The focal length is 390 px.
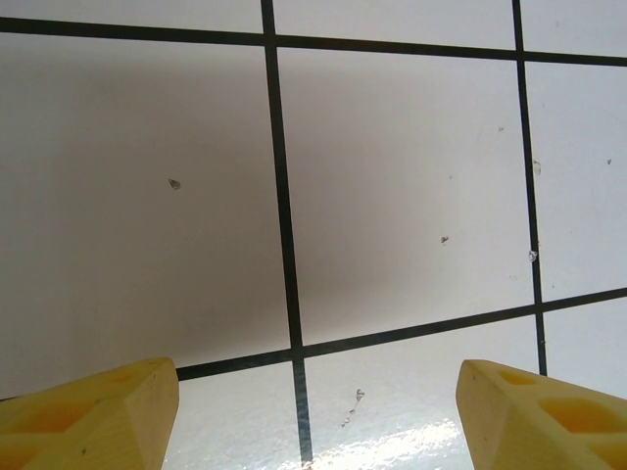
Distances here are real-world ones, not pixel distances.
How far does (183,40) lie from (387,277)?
0.10 meters

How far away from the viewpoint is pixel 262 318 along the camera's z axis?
12.1 cm

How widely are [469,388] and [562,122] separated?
0.12m

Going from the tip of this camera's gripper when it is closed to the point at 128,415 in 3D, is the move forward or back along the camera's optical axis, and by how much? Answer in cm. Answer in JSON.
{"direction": "back", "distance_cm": 2.3}

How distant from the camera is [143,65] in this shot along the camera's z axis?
0.11m

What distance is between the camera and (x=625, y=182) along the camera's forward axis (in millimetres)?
167

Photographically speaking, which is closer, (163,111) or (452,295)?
(163,111)

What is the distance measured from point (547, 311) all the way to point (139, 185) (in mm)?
157

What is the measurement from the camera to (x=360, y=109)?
0.429 ft

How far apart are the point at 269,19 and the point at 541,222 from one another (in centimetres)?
12.7

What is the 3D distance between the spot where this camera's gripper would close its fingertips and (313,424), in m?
0.04

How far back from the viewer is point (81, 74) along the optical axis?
4.20 inches

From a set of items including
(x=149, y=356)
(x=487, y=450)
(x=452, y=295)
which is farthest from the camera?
(x=452, y=295)

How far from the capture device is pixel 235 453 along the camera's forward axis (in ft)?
0.39

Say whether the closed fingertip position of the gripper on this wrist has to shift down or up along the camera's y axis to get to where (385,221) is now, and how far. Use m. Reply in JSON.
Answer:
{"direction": "up", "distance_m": 0.040}

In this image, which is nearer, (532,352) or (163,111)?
(163,111)

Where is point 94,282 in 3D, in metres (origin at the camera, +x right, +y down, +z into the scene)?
(-0.061, 0.013, 0.108)

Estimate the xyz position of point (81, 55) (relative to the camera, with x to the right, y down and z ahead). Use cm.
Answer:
(-6.4, -5.1, 10.7)

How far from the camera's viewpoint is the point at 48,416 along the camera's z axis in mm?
70

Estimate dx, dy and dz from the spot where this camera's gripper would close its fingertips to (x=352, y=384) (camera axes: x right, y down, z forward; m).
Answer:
(0.012, 0.015, 0.036)

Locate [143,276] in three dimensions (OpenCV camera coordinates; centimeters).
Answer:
(-4.8, 1.1, 11.1)

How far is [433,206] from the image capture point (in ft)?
0.46

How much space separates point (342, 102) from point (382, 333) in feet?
0.26

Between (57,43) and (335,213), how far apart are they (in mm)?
93

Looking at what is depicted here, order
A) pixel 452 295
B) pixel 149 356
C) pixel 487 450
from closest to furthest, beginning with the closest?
pixel 487 450
pixel 149 356
pixel 452 295

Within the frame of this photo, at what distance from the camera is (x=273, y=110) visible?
122mm
